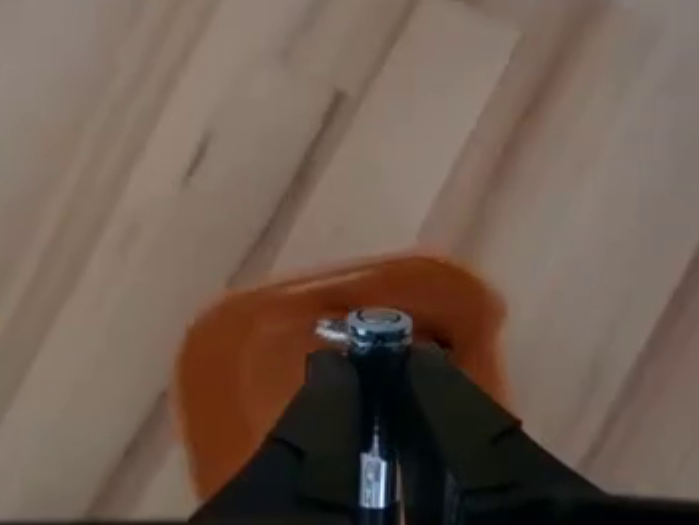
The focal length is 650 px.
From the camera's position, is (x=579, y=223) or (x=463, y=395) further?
(x=579, y=223)

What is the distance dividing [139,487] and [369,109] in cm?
17.7

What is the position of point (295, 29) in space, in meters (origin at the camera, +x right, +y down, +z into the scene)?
(-0.022, -0.093, 0.258)

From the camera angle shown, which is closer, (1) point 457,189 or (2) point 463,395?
(2) point 463,395

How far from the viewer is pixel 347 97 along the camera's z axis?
25.7 centimetres

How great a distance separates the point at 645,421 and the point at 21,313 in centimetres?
24.9

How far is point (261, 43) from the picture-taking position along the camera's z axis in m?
0.258

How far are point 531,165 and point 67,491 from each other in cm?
22.6

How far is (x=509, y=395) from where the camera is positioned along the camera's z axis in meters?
0.251

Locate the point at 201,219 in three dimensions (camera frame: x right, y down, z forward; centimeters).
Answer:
(-6.0, -1.7, 25.6)

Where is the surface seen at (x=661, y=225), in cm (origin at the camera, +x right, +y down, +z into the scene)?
(11.6, -1.4, 25.3)

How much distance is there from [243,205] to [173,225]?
1.17 inches

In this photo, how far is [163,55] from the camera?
0.259m

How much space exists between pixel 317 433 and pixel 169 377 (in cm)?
19.5

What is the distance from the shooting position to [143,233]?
10.10 inches

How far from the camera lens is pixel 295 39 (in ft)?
0.846

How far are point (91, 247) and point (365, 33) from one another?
0.140 meters

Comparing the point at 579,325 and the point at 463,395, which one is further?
the point at 579,325

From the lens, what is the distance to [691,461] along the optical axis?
0.250 metres

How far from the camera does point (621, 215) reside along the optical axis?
253 millimetres

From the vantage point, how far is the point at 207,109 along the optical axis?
0.845 ft
